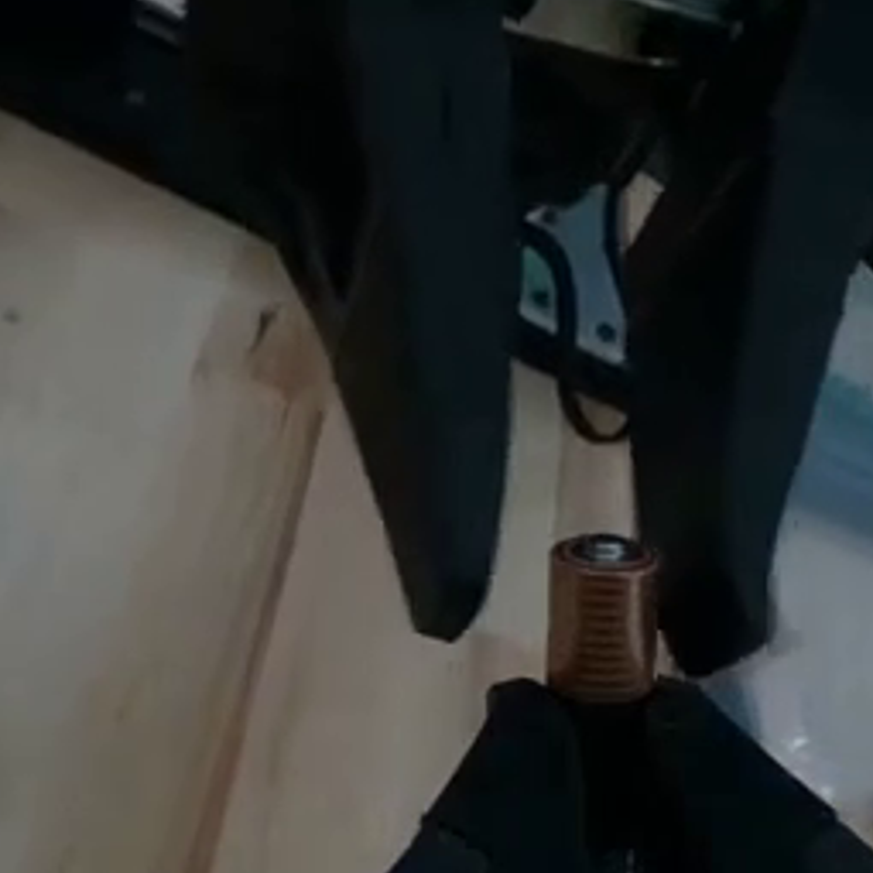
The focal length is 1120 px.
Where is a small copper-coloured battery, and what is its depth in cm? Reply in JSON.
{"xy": [607, 614], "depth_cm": 9.9}
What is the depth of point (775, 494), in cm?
10.2
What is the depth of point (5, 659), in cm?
27.9
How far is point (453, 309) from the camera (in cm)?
9.6
